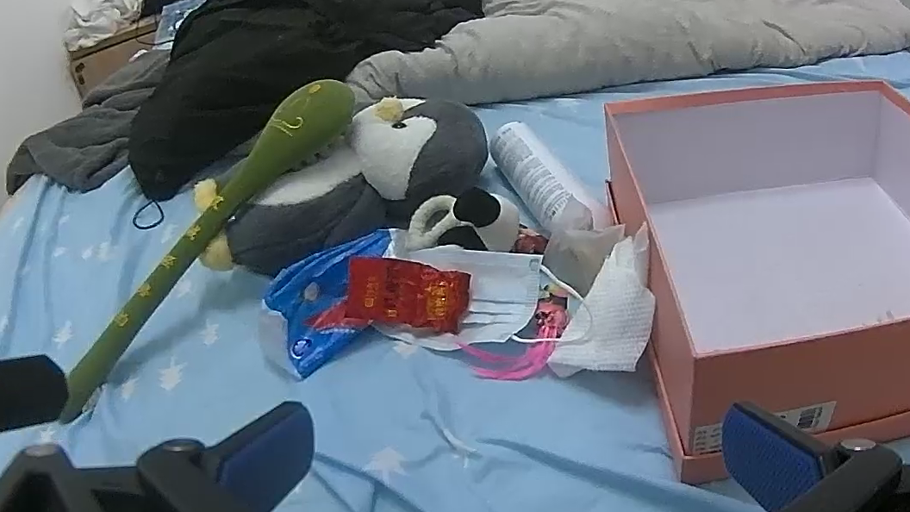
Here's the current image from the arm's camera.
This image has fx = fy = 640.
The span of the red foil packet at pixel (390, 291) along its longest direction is 100 millimeters.
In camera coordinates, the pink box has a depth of 522 millimeters.
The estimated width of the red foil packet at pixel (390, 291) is 54 millimeters.
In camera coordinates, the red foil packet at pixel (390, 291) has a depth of 531 millimeters.
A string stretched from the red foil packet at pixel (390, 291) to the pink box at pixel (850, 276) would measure 407 millimeters.
